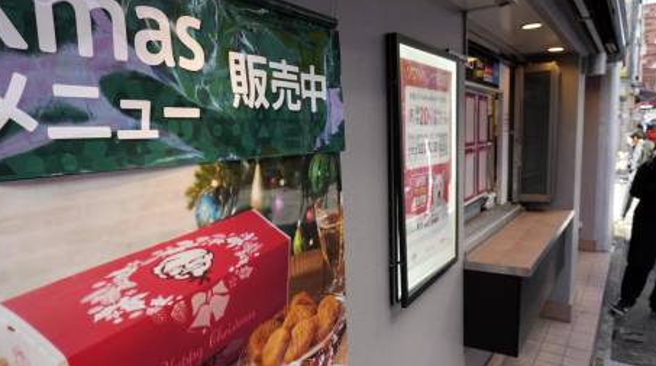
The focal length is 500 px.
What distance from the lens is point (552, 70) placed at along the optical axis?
15.1ft

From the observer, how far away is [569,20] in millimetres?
3933

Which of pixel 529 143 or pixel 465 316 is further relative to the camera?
pixel 529 143

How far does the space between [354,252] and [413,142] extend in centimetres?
63

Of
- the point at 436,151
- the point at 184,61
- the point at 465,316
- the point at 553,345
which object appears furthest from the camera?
the point at 553,345

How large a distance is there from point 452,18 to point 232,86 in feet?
6.19

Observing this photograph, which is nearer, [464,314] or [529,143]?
[464,314]

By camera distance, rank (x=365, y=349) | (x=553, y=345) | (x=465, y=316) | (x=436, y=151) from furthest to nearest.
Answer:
(x=553, y=345), (x=465, y=316), (x=436, y=151), (x=365, y=349)

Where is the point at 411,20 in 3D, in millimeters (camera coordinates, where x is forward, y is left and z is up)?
(2279, -375, 720)

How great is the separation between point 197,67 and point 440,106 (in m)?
1.60

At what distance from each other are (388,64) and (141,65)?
1228 millimetres

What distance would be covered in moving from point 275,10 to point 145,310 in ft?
2.82

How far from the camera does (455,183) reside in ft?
8.98

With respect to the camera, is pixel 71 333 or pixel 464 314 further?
pixel 464 314

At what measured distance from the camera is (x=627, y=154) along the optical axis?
634 inches

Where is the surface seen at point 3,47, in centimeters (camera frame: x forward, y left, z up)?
(81, 52, 22)

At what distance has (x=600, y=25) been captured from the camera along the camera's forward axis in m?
4.56

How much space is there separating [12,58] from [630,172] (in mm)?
14803

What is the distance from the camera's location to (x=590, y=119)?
6.92m

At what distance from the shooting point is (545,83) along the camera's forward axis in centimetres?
468

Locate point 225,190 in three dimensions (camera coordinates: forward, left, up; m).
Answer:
(1.23, 0.25, -0.02)

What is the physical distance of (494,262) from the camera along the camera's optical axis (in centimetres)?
289

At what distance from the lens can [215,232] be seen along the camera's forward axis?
3.91ft
